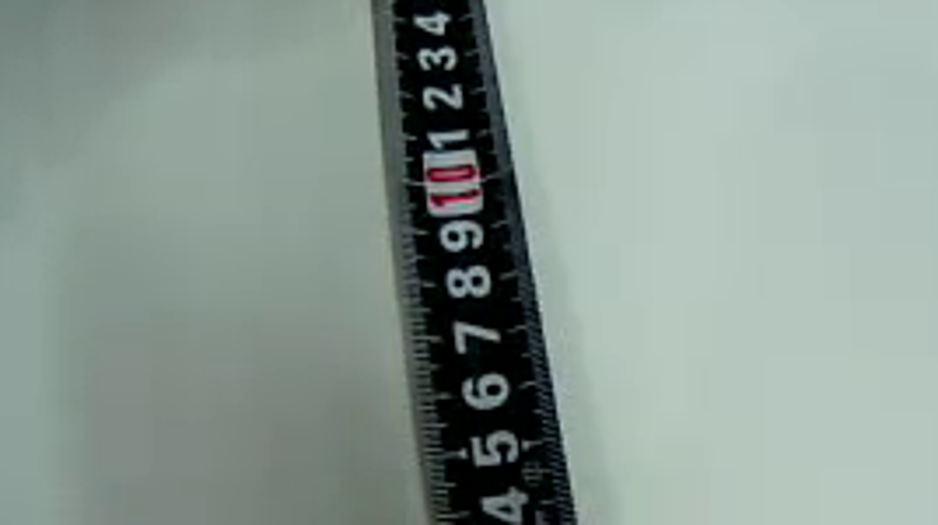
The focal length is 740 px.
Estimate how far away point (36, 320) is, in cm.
14.8
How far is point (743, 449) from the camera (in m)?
0.13
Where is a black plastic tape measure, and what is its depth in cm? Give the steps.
Pixel: (491, 456)
Endpoints: (405, 301), (529, 279)
Apparent size = sqrt((529 - 405)^2 + (301 - 279)^2) = 126 px
Actual size: about 2.1 cm
Depth = focal length * actual size / apparent size = 740 * 2.1 / 126 = 12.3 cm
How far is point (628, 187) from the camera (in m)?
0.15
